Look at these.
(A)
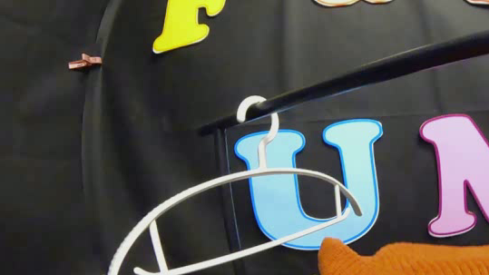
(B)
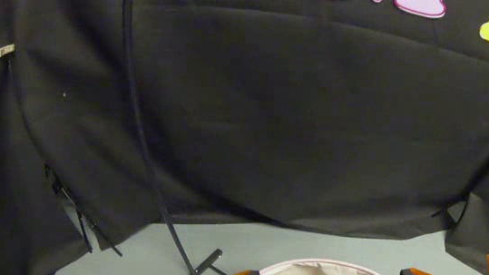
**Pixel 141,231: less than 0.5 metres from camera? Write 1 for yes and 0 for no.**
0

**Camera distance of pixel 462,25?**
About 0.542 metres.

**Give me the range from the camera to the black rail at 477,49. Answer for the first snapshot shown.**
About 0.126 metres.

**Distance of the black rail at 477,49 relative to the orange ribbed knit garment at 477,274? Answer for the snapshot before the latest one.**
About 0.147 metres.

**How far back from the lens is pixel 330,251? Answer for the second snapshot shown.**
About 1.054 metres.

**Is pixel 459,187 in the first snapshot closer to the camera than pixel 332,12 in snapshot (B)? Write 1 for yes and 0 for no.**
1

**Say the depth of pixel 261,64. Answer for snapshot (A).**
About 0.668 metres.

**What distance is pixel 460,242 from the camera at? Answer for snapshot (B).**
About 0.907 metres.

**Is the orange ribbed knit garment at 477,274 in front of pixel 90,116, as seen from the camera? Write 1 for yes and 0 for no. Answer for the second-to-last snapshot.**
1

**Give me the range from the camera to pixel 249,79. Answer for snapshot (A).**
About 0.674 metres.

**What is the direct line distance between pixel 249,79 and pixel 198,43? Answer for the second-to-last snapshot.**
About 0.207 metres.

